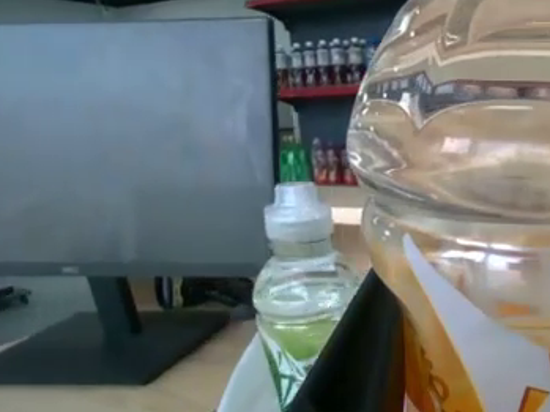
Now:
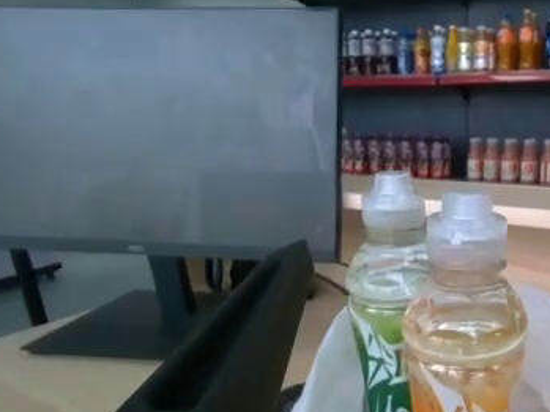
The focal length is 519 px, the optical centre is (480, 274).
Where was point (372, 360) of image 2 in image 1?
[284, 378]
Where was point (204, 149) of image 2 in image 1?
[138, 165]
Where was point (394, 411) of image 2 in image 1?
out of view
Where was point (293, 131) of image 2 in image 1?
[229, 144]
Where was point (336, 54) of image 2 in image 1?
[272, 65]
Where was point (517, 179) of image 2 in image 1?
hidden
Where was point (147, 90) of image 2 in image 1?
[77, 107]
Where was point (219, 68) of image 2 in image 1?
[150, 82]
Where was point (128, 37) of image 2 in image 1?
[54, 53]
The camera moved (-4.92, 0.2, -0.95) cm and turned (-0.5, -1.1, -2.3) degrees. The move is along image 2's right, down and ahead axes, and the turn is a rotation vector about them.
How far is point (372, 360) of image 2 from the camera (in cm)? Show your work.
Match in image 1: (284, 378)
Lens distortion: small
With the camera's turn undone = (284, 378) rotated by (0.5, 1.1, 2.3) degrees = (292, 365)
Shift in x = 292 - 372 = -80 px
Pixels from centre = 292 - 480 = -188 px
Depth = (focal length * move right - pixels from centre * move ahead) / shift = (519 * (-4.92) - (-188) * (-0.95)) / (-80) = (-2553.48 - 178.6) / (-80) = -2732.08 / (-80) = 34.2 cm
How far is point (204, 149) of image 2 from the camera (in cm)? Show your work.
Match in image 1: (138, 165)
Lens distortion: small
With the camera's turn undone = (138, 165) rotated by (0.5, 1.1, 2.3) degrees = (156, 148)
Shift in x = 156 - 204 = -48 px
Pixels from centre = 156 - 480 = -324 px
Depth = (focal length * move right - pixels from centre * move ahead) / shift = (519 * (-4.92) - (-324) * (-0.95)) / (-48) = (-2553.48 - 307.8) / (-48) = -2861.28 / (-48) = 59.6 cm
